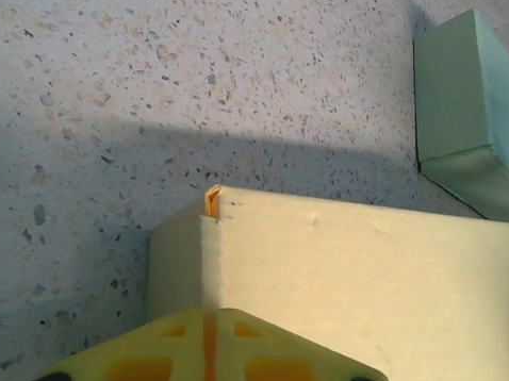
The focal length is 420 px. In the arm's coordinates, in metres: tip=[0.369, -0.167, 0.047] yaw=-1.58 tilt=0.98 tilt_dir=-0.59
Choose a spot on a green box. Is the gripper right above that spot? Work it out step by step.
Green box: at (479, 111)
Spot straight below the gripper: (128, 325)
Offset right in the picture ≈ 0.196 m
Offset up in the picture ≈ 0.114 m
Picture right, in the arm's axes = (cos(yaw), sin(yaw)) = (cos(-1.58), sin(-1.58)) = (-0.009, -1.000)
Picture up, in the arm's axes = (-sin(yaw), cos(yaw)) = (1.000, -0.009)
Move = offset right × picture right + offset up × picture up = 0.196 × (-0.009, -1.000) + 0.114 × (1.000, -0.009) = (0.112, -0.197) m
Goal = tip + move = (0.369, -0.167) + (0.112, -0.197) = (0.481, -0.364) m
Length of the move = √(0.112² + (-0.197)²) = 0.227 m
Lined up (within 0.02 m)? 0.227 ≥ 0.02, so no
